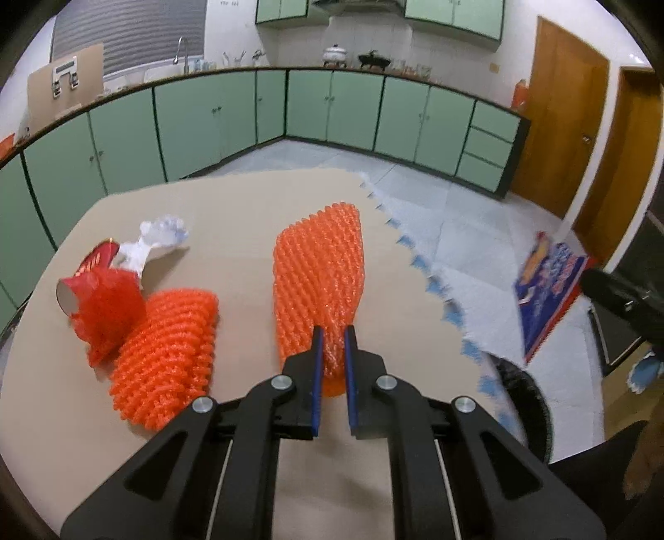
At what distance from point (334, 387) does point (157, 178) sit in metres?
1.761

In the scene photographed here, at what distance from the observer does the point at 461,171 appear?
5.927ft

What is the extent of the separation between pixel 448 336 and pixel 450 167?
81.22 inches

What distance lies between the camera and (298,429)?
65mm

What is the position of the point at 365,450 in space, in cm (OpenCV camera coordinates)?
(2.1, 11.6, 13.7)

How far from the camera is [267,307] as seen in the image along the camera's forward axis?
0.709 feet

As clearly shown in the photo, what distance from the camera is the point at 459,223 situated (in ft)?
4.567

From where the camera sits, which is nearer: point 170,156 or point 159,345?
point 159,345

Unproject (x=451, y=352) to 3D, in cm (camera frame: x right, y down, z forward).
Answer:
(10.0, 6.7, 19.3)

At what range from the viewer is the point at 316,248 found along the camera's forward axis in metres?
0.163

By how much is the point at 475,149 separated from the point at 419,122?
0.500 m

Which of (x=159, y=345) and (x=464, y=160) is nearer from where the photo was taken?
(x=159, y=345)

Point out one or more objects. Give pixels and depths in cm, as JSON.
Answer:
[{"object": "tan table", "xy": [233, 207], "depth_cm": 32.9}]

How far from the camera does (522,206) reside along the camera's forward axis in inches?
73.00

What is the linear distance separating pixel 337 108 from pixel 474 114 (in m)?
1.168

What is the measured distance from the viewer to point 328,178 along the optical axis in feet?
1.336

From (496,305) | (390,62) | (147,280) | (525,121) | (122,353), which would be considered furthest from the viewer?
(390,62)

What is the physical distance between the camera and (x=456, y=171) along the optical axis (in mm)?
1828
